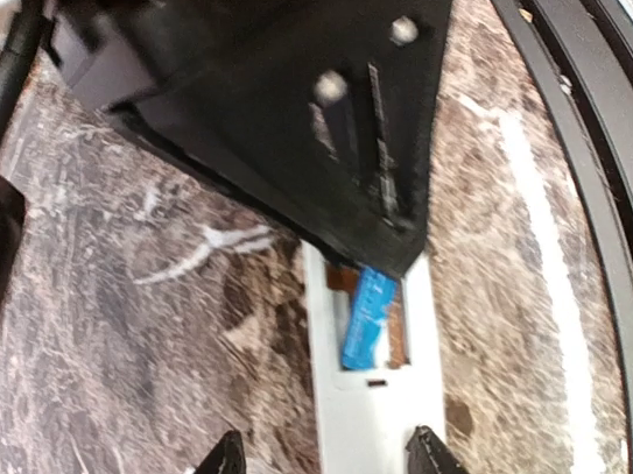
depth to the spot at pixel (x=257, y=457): 13.1 cm
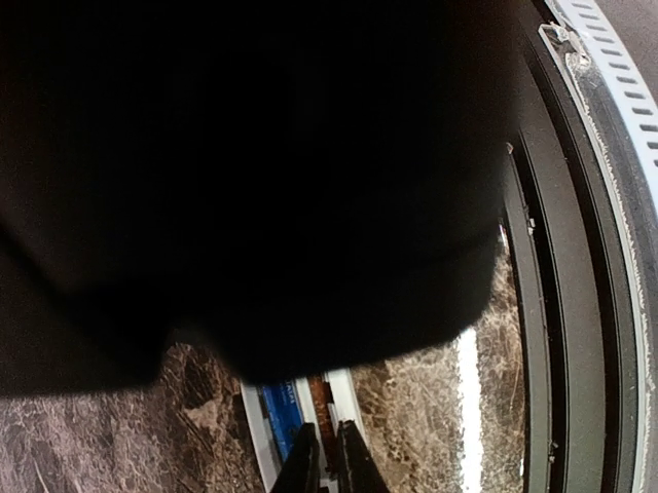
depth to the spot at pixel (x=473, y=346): 11.8 cm
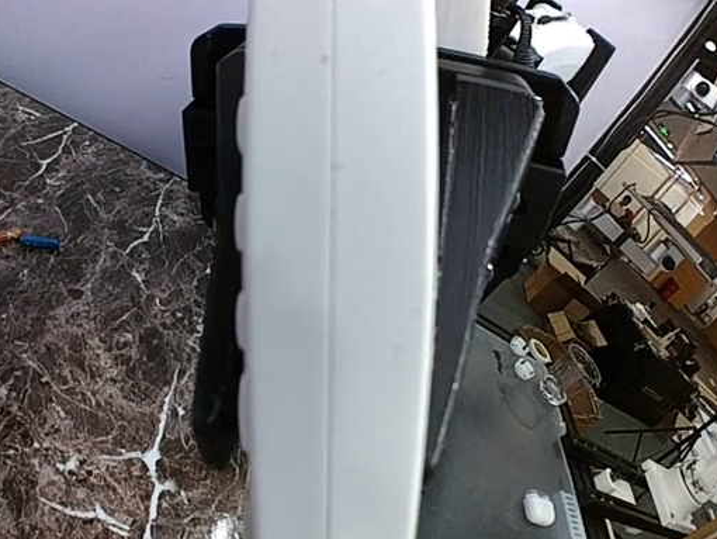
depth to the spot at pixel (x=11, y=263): 37.7 cm
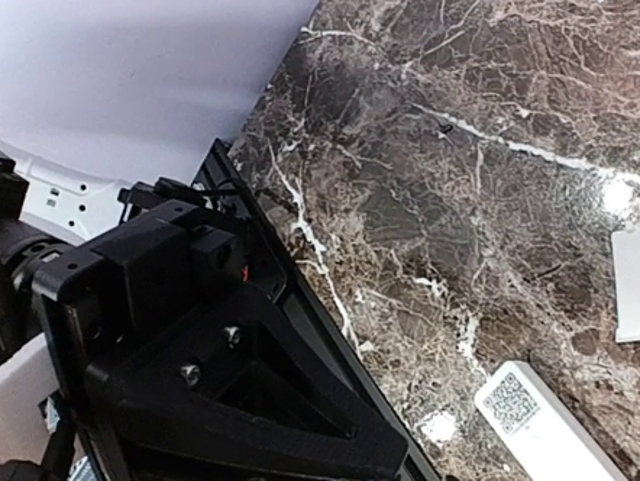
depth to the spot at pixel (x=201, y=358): 13.8 cm
